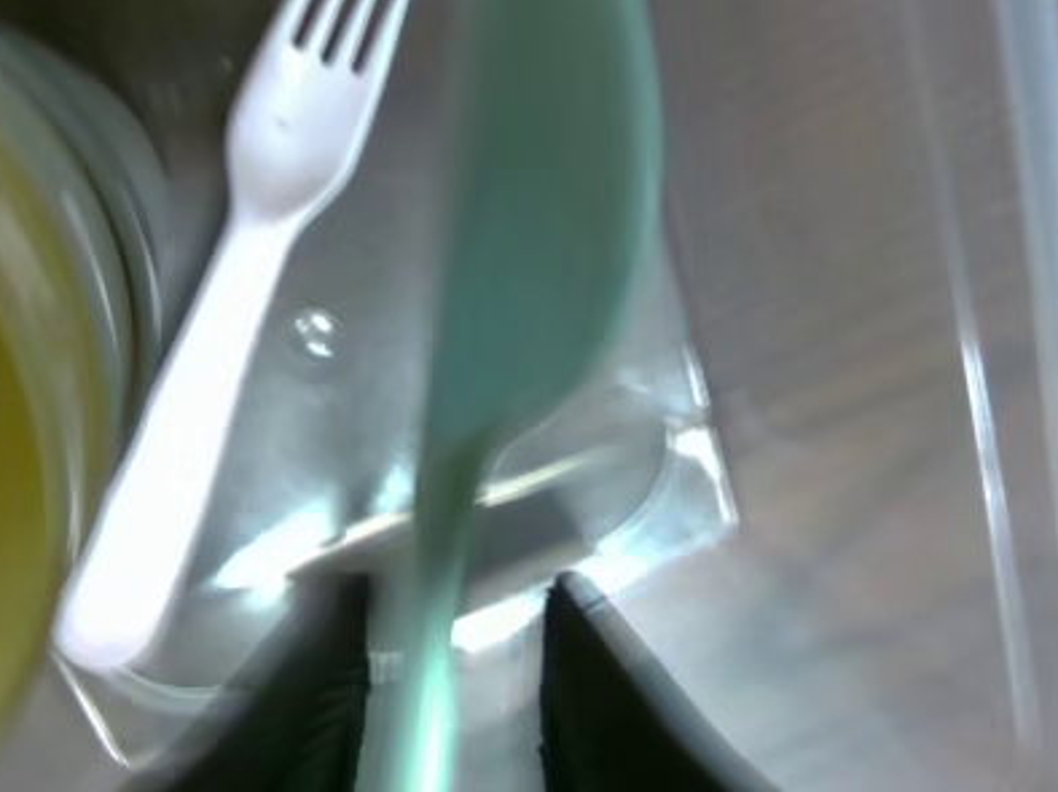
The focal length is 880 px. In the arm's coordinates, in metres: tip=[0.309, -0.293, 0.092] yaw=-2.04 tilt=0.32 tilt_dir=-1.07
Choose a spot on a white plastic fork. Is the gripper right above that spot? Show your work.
White plastic fork: pixel (304, 108)
Where the gripper would land: (351, 377)
Gap right in the picture ≈ -0.010 m
Gap up in the picture ≈ 0.057 m
Picture right, in the arm's axes = (cos(yaw), sin(yaw)) = (cos(-2.04), sin(-2.04)) = (-0.452, -0.892)
Picture up, in the arm's axes = (-sin(yaw), cos(yaw)) = (0.892, -0.452)
Move = gap right · picture right + gap up · picture up = -0.010 · (-0.452, -0.892) + 0.057 · (0.892, -0.452) = (0.055, -0.017) m
Target = tip + move = (0.309, -0.293) + (0.055, -0.017) = (0.364, -0.310) m
Length of the move = √(0.055² + (-0.017)²) = 0.058 m
Lined up (within 0.02 m)? 0.058 ≥ 0.02, so no
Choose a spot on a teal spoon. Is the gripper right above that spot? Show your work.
Teal spoon: pixel (559, 124)
Where the gripper would land: (351, 377)
Gap right in the picture ≈ 0.044 m
Gap up in the picture ≈ 0.055 m
Picture right, in the arm's axes = (cos(yaw), sin(yaw)) = (cos(-2.04), sin(-2.04)) = (-0.452, -0.892)
Picture up, in the arm's axes = (-sin(yaw), cos(yaw)) = (0.892, -0.452)
Move = gap right · picture right + gap up · picture up = 0.044 · (-0.452, -0.892) + 0.055 · (0.892, -0.452) = (0.029, -0.064) m
Target = tip + move = (0.309, -0.293) + (0.029, -0.064) = (0.338, -0.357) m
Length of the move = √(0.029² + (-0.064)²) = 0.070 m
Lined up (within 0.02 m)? 0.070 ≥ 0.02, so no
